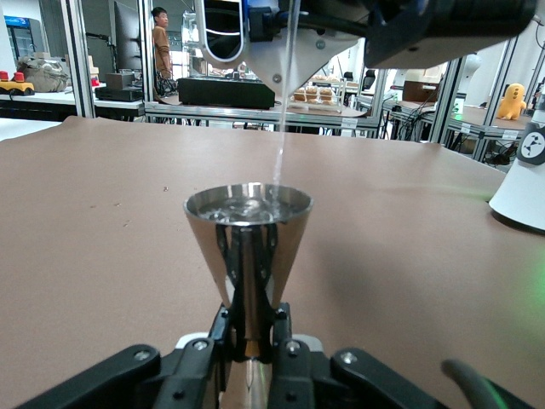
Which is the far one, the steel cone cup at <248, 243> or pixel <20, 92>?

Pixel <20, 92>.

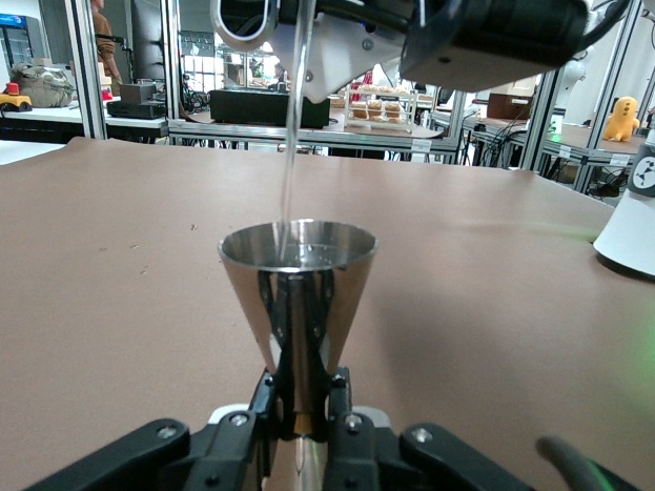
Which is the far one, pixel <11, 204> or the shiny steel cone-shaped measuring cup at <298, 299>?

Pixel <11, 204>.

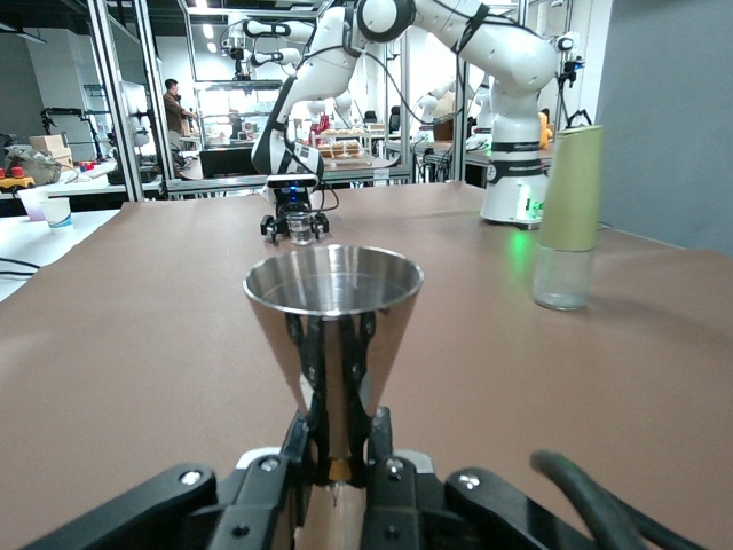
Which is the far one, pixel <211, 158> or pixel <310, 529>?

Pixel <211, 158>.

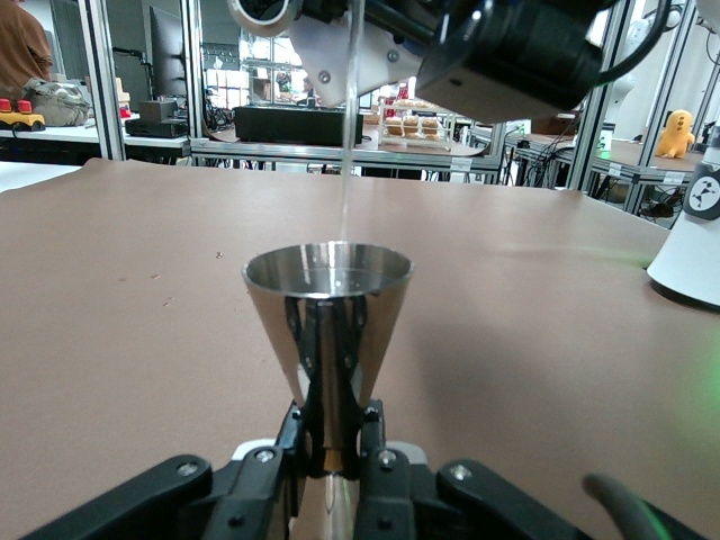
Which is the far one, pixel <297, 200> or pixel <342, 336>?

Pixel <297, 200>.

